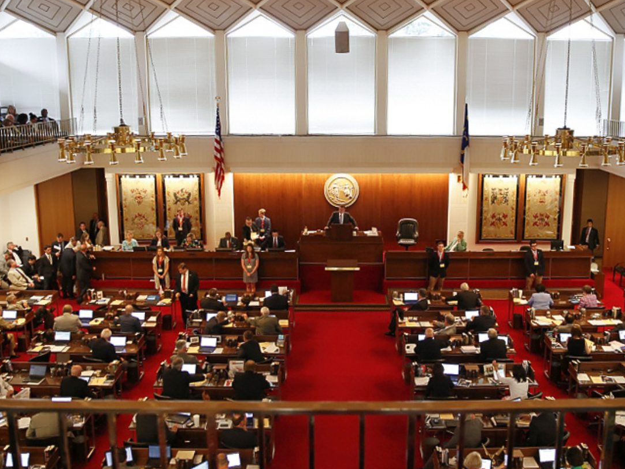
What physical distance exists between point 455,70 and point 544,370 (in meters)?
10.6

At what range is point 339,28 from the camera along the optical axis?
18676 mm

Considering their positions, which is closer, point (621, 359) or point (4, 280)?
point (621, 359)

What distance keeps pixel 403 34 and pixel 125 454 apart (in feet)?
51.5

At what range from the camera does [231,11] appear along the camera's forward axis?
20.2 metres

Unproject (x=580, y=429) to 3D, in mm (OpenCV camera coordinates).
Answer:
(4042, 2941, 10488)

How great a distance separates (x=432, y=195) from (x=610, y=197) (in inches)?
209

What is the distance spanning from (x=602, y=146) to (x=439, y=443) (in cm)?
666

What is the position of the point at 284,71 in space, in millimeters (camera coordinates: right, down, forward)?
(-813, -4798, 20825)

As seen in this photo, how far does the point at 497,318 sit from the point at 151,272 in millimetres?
8819

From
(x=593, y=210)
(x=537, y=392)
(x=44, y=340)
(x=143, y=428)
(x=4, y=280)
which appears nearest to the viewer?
(x=143, y=428)

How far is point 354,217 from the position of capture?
22.2m

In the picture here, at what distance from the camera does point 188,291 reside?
15.6m

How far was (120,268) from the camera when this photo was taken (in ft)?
60.4

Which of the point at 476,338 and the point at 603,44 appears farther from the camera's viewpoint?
the point at 603,44

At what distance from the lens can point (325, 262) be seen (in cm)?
1837

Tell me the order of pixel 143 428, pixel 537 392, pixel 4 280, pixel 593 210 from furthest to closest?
pixel 593 210, pixel 4 280, pixel 537 392, pixel 143 428

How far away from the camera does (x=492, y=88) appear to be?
2064 cm

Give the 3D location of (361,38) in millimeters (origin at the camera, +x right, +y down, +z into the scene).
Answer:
(1444, -5740, 20574)

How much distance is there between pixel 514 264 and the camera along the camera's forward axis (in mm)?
17906

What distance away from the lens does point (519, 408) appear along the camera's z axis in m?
2.59

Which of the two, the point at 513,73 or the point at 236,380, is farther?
the point at 513,73

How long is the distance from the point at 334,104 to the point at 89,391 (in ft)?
41.6
